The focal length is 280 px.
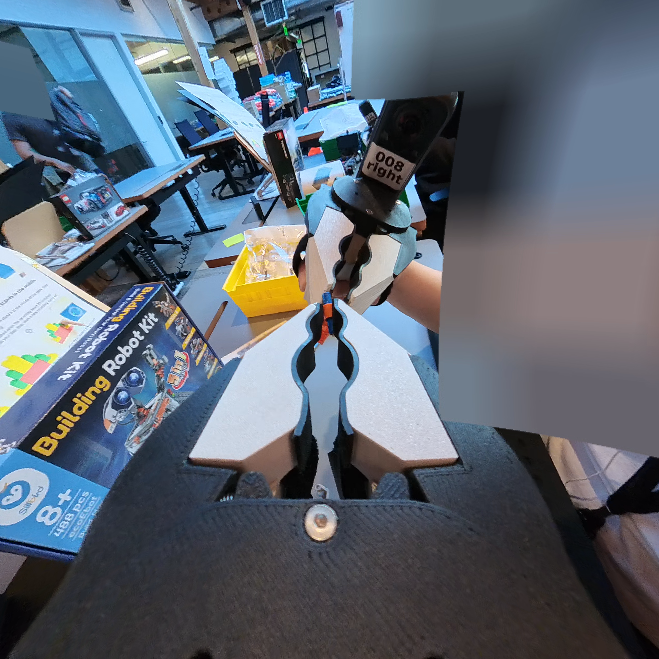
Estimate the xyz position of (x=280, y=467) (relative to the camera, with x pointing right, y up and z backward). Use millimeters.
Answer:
(-13, -36, -71)

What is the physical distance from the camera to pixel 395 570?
44 millimetres

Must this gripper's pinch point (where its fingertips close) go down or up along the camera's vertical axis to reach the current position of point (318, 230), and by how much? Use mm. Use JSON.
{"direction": "up", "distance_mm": 55}

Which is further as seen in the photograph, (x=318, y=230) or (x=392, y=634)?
(x=318, y=230)

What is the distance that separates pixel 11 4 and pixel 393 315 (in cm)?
645.9

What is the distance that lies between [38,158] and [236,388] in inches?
168.71

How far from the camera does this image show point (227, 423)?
73 millimetres

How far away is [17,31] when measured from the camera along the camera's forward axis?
3.601 metres

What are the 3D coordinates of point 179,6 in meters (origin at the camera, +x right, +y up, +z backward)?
(-2.454, 5.287, -4.519)

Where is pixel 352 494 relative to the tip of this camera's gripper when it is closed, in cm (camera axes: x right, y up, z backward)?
(3.0, -22.9, -20.9)

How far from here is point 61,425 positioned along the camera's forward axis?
28.3 centimetres

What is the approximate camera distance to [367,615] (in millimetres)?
40

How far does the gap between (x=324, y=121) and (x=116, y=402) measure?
1.770m

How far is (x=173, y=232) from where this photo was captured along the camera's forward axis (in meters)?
3.681

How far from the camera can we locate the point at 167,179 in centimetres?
234.6

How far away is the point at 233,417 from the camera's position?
0.075 meters

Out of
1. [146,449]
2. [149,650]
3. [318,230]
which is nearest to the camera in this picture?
[149,650]

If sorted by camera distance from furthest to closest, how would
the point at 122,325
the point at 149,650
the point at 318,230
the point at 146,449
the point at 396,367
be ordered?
1. the point at 122,325
2. the point at 318,230
3. the point at 396,367
4. the point at 146,449
5. the point at 149,650

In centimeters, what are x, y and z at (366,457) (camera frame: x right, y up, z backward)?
(0.9, -3.2, -6.9)

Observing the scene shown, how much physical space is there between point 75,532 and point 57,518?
2.9 centimetres

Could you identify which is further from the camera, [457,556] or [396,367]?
[396,367]

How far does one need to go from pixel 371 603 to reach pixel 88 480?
398 mm

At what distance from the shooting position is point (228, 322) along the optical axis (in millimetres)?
707

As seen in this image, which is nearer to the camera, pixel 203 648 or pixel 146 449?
pixel 203 648

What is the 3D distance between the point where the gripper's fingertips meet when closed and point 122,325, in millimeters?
339

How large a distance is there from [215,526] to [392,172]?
0.259 m

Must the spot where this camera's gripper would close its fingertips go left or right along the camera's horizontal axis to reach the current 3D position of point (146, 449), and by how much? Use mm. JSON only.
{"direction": "left", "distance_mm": 44}
